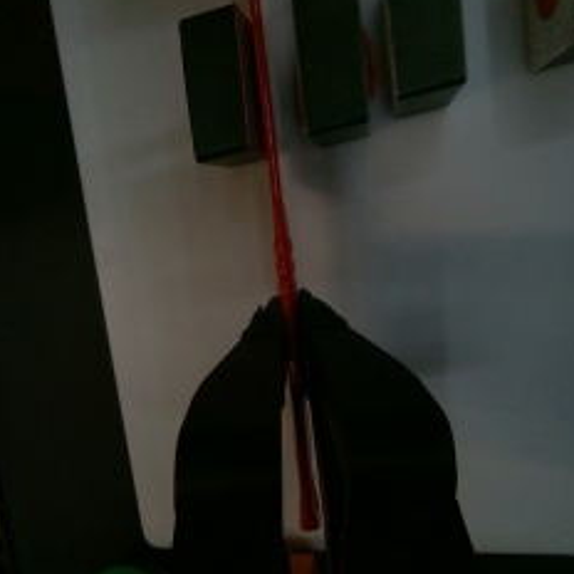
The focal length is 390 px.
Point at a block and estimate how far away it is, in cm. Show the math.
Pixel: (421, 3)
Edge pixels: (386, 41), (460, 36)
Apparent size = sqrt((460 - 386)^2 + (41 - 36)^2) = 74 px
Real size ≈ 2.1 cm
Distance from the camera = focal length * real size / apparent size = 390 * 2.1 / 74 = 11.1 cm
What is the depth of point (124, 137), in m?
0.186
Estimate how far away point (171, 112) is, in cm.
17.9
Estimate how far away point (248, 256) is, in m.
0.179
